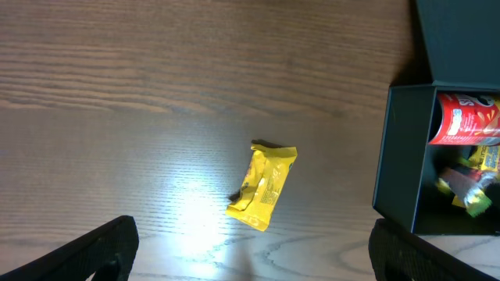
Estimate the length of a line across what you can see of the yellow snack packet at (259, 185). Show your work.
Real size ~ 11.0 cm
Endpoints: (245, 222), (275, 148)
Apparent size = sqrt((275 - 245)**2 + (222 - 148)**2) = 80 px
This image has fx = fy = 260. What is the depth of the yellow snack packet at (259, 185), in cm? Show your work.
Depth = focal length * real size / apparent size = 260 * 11.0 / 80 = 35.8 cm
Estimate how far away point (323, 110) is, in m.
0.35
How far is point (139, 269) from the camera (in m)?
0.38
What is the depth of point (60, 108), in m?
0.33
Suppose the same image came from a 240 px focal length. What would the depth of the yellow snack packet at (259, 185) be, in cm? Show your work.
Depth = focal length * real size / apparent size = 240 * 11.0 / 80 = 33.0 cm
